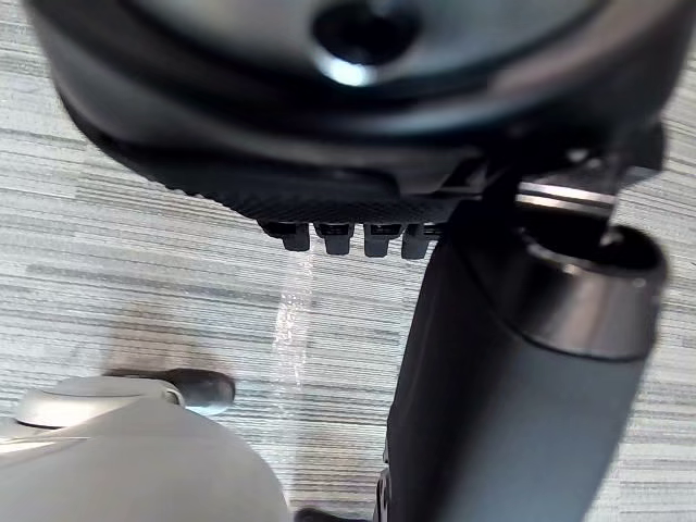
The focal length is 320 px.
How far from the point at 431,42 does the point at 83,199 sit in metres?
0.61

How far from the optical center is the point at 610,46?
0.120ft

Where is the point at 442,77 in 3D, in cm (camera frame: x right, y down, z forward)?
(1.0, -2.5, 4.0)

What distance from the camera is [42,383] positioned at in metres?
0.45

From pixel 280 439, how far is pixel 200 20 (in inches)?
22.17

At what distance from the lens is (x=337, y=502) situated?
525mm

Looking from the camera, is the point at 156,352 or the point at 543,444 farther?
the point at 156,352

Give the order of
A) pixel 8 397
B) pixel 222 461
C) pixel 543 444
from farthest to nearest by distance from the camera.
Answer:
pixel 8 397 > pixel 222 461 > pixel 543 444

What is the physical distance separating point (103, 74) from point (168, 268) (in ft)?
1.71

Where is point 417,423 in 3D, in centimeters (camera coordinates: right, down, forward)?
(0.8, 2.2, 4.8)

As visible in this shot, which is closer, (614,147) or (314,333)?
(614,147)

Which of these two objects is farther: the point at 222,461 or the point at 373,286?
the point at 373,286

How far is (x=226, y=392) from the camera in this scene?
487 millimetres

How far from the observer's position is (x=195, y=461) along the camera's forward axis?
0.536 feet

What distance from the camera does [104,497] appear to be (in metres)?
0.18

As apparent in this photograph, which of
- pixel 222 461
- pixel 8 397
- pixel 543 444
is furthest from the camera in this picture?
pixel 8 397

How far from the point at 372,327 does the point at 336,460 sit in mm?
222

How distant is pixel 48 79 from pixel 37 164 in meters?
0.13

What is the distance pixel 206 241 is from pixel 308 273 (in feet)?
0.54

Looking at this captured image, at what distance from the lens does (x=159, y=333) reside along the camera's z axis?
481mm

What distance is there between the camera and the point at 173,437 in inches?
6.93

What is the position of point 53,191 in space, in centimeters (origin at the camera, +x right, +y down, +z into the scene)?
(-44.6, -12.3, 46.2)

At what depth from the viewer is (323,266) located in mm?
538
